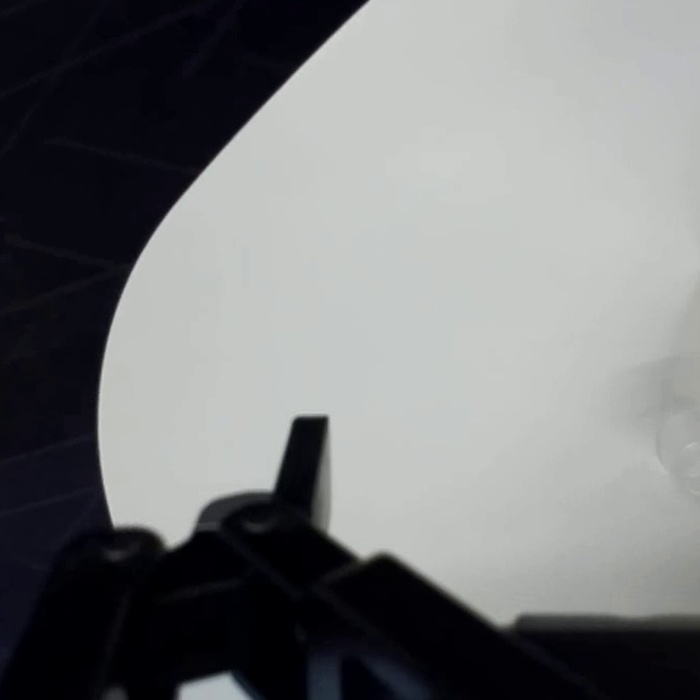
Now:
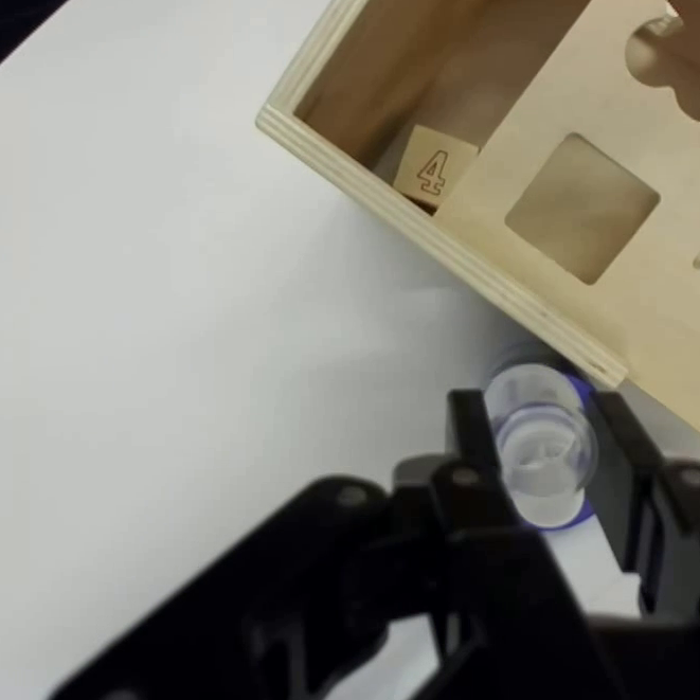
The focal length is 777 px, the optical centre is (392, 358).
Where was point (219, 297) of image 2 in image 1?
[534, 425]
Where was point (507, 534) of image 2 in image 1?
on the gripper
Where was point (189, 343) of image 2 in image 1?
[495, 485]
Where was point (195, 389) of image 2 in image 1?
[507, 541]
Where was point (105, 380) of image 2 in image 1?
[388, 534]
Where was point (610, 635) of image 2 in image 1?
on the gripper
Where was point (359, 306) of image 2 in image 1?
out of view
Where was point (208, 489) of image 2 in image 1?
hidden
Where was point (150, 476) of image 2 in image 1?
hidden
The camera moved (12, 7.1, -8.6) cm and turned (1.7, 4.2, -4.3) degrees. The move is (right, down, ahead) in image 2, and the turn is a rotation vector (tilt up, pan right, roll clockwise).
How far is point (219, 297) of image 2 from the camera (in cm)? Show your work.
Same point in image 1: (534, 425)
Lens distortion: small
Without the rotation = (534, 425) rotated by (-1.7, -4.2, 4.3) degrees = (470, 456)
Shift in x = 470 − 219 = 251 px
Pixels from centre = 470 − 392 = 78 px
Depth = (focal length × move right − pixels from centre × move ahead) / shift = (777 × 12 − 78 × (-8.6)) / 251 = (9324 − (-670.8)) / 251 = 9994.8 / 251 = 39.8 cm
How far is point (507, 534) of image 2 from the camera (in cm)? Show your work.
Same point in image 1: it moves with the camera, so can't triangulate
Depth by eye ≈ 10.4 cm
